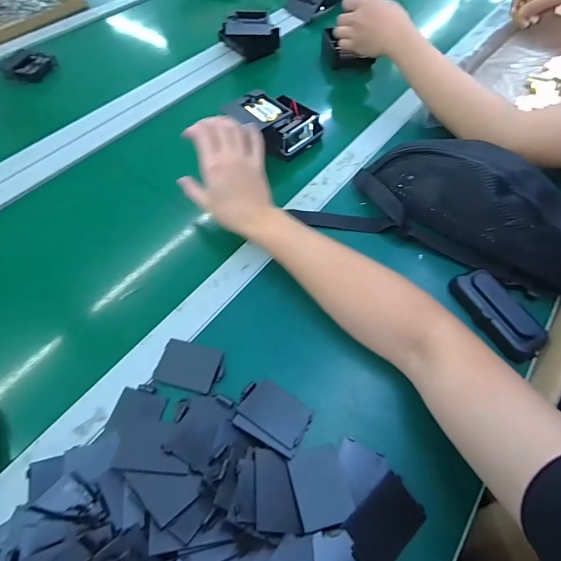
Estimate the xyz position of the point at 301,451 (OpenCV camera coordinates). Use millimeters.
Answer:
(19, 151, 349)

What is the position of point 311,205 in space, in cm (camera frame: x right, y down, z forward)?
(4.2, -10.4, 52.1)

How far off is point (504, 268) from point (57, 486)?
1.611 ft

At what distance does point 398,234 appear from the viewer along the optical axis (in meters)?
0.478

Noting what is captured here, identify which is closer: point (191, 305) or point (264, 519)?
point (264, 519)

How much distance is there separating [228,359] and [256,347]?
0.031 m

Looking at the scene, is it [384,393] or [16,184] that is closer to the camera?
[384,393]

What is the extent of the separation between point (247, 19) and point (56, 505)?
0.794 m

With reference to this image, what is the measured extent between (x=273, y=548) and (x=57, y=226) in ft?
1.914

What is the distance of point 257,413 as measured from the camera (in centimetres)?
36.3

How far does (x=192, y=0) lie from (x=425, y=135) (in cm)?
113.3

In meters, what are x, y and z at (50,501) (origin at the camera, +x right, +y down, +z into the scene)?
(-0.179, 0.171, 0.312)

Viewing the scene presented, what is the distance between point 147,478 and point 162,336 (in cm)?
13.9

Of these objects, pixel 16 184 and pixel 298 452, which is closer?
pixel 298 452

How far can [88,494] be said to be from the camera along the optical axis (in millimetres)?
311

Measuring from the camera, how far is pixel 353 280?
1.253ft

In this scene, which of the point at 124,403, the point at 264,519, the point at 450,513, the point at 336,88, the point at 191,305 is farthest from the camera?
the point at 336,88

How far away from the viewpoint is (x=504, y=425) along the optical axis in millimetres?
266

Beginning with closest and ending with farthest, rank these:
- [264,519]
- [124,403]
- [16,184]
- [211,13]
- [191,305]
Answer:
[264,519]
[124,403]
[191,305]
[16,184]
[211,13]

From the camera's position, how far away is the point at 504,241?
0.438 m

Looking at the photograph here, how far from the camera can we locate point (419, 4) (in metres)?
1.170

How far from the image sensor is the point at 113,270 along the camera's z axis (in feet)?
2.641

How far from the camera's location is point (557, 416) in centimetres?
26.8
